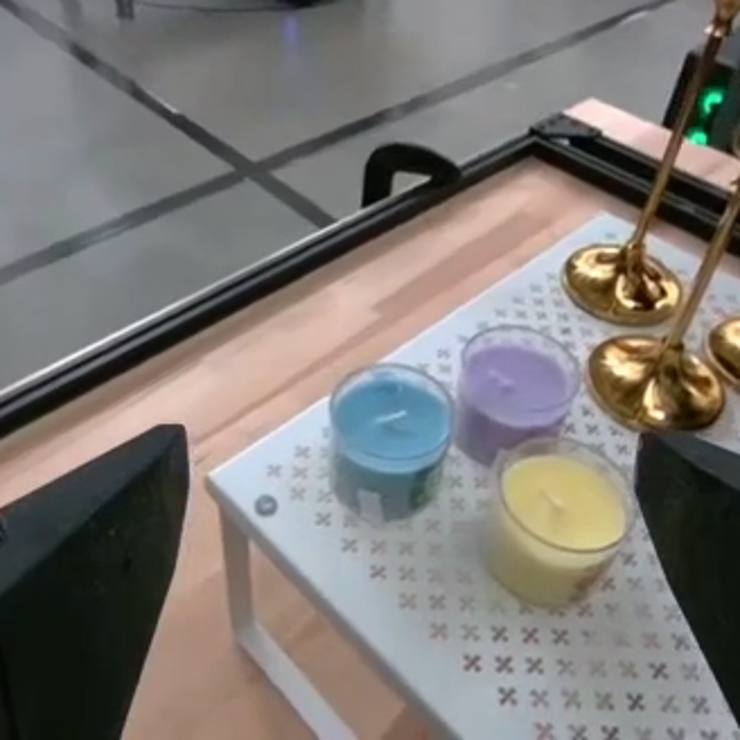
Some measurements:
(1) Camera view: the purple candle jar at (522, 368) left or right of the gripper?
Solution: right
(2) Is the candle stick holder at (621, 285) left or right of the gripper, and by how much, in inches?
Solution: 5.7 right
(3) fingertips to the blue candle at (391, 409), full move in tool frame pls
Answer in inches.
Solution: 0.3 right, then 2.9 down, then 6.9 forward
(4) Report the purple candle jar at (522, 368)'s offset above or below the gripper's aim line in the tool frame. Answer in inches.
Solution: 2.6 down
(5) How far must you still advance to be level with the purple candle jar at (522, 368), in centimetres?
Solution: 20.1
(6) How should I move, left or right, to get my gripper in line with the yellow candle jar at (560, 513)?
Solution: right
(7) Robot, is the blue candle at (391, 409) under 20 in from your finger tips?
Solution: yes
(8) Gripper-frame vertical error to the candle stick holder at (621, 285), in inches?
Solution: 2.2 down
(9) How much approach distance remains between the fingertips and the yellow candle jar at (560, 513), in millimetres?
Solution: 132
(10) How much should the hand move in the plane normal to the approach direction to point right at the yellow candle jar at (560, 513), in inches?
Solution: 2.7 right, then 3.7 down
